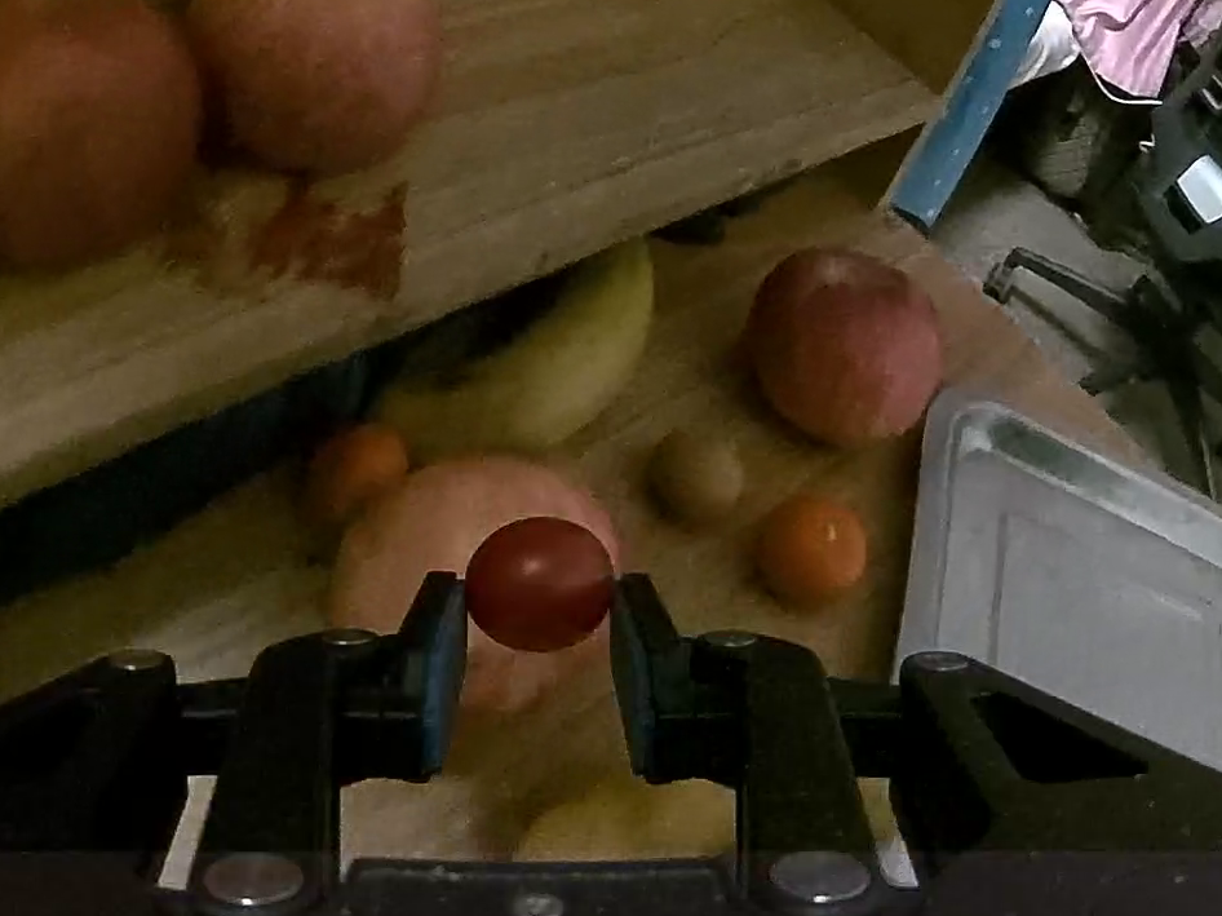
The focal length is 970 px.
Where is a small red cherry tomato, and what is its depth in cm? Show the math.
Pixel: (538, 582)
Endpoints: (539, 517), (539, 651)
Span in the image = 651 − 517 = 134 px
Physical span ≈ 2.2 cm
Depth = focal length × physical span ÷ span in the image = 970 × 2.2 ÷ 134 = 15.9 cm
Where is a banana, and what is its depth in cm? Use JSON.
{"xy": [544, 383], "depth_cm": 27.1}
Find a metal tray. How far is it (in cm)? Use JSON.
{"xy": [1097, 582], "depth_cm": 30.7}
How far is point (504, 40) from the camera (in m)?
0.30
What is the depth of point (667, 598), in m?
0.27
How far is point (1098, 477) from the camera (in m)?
0.33
